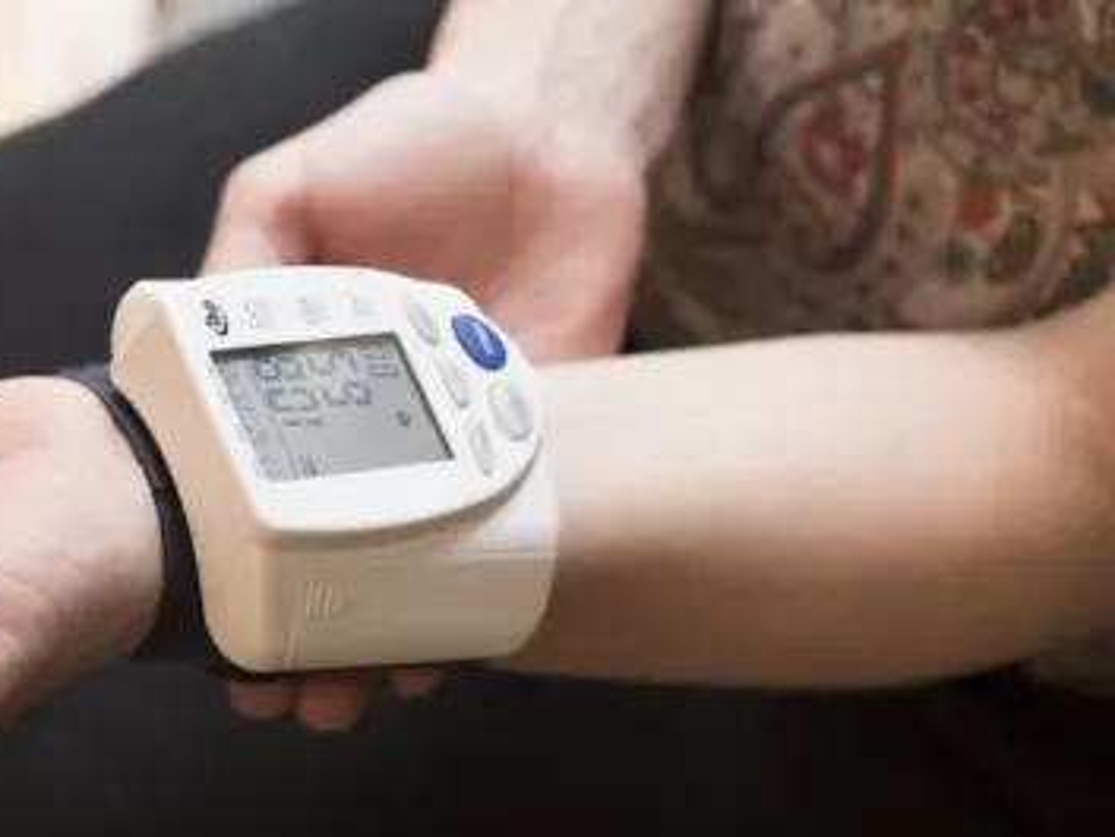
Query: Depth of the blood pressure monitor from the viewer?
Result: 24.1in
Query: In this image, is the blood pressure monitor narrower than 4.8in?
Result: yes
Query: how far away is the digital display screen from the camera in this shot
Result: 24.4in
